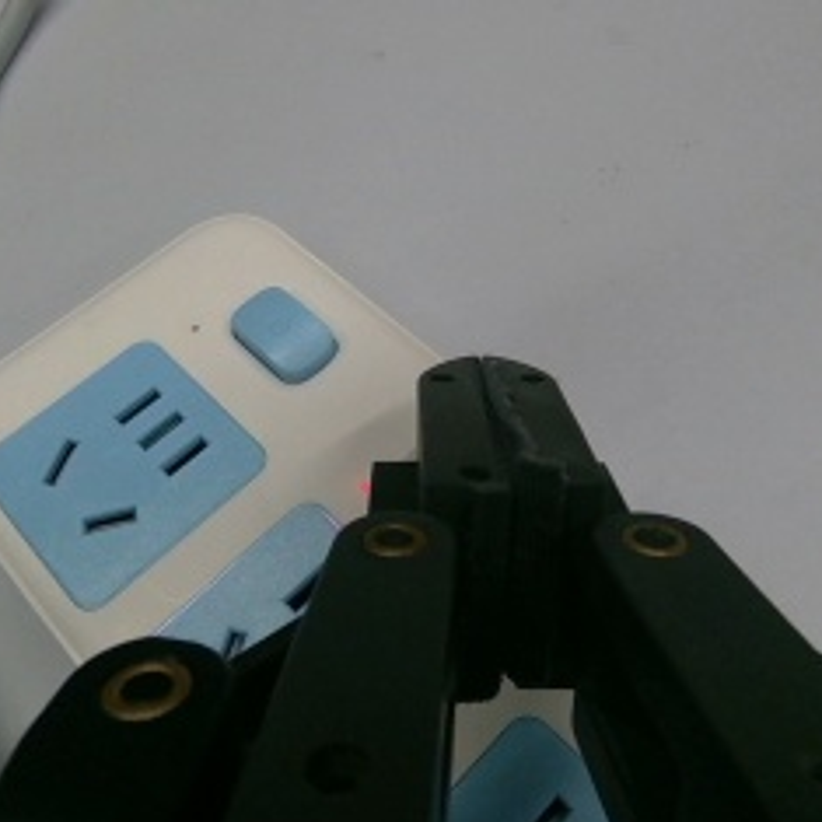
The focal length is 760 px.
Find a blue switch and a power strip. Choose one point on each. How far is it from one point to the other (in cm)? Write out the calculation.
Blue switch: at (281, 330), depth ≈ 12.5 cm
Power strip: at (106, 473), depth ≈ 11.6 cm
Offset in the image plane ≈ 3.4 cm
Depth offset = 12.5 - 11.6 = 0.9 cm
Straight-line distance = sqrt(offset in the image plane^2 + depth offset^2) = sqrt(3.4^2 + 0.9^2) = 3.5 cm
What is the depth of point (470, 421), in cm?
9.2
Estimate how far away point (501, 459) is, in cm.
8.5
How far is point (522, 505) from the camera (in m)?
0.08
